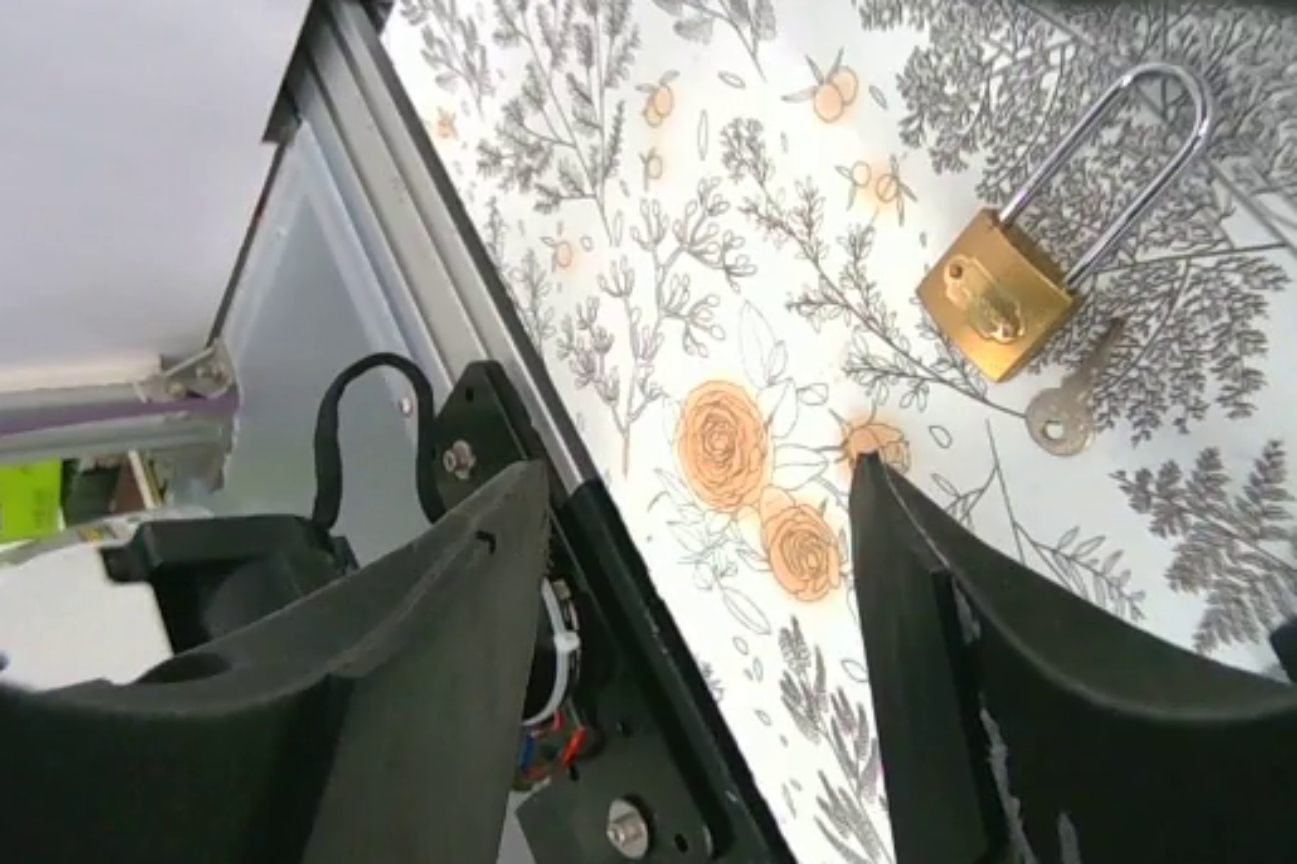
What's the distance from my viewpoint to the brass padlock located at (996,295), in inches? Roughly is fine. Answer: About 9 in from the camera.
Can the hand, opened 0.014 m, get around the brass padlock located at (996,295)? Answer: No
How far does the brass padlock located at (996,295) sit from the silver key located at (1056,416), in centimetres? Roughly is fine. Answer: Just about 3 cm.
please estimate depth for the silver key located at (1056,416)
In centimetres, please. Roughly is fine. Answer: Close to 22 cm.
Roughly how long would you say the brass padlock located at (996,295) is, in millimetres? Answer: It comes to about 73 mm.
